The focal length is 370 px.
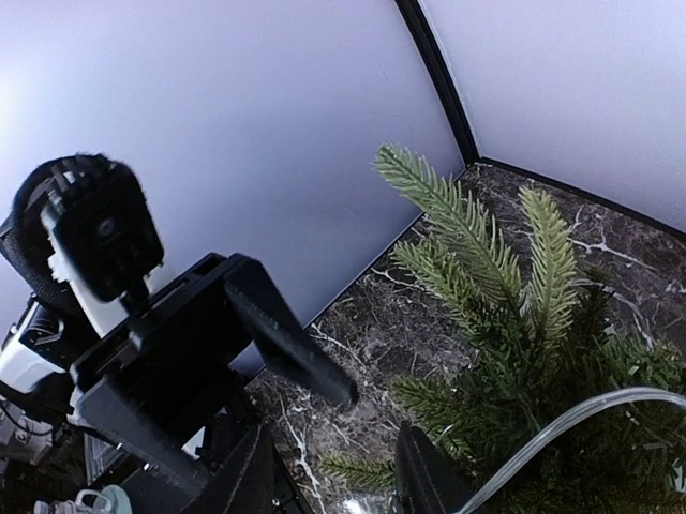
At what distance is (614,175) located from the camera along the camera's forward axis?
498 millimetres

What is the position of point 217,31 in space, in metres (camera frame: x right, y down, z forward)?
(-0.173, -0.338, 0.459)

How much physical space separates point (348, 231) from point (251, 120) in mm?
300

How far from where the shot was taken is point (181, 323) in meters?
0.152

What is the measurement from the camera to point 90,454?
30.53 inches

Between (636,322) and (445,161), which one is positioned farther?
(445,161)

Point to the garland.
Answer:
(579, 421)

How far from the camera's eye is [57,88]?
1.226ft

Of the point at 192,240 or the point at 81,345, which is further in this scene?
the point at 192,240

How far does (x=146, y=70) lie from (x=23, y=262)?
39.4cm

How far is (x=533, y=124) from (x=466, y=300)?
0.610m

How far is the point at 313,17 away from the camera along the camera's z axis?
0.520 metres

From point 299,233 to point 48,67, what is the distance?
1.686 feet

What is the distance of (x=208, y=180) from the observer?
0.553 meters

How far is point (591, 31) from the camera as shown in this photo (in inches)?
13.87

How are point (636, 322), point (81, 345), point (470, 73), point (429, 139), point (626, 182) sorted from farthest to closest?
point (429, 139)
point (470, 73)
point (626, 182)
point (636, 322)
point (81, 345)

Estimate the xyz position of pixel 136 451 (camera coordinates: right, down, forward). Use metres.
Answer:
(-0.074, 0.073, 0.112)

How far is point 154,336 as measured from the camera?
5.59 inches
